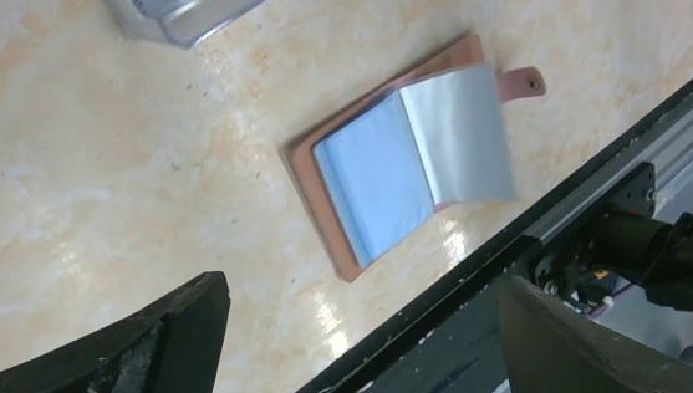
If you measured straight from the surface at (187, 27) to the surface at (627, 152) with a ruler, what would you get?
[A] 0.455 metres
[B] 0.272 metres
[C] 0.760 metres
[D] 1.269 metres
A
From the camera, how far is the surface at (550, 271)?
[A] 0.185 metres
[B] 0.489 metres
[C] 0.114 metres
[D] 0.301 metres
B
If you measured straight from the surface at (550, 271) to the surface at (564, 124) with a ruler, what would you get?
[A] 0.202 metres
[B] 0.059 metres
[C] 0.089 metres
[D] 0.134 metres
D
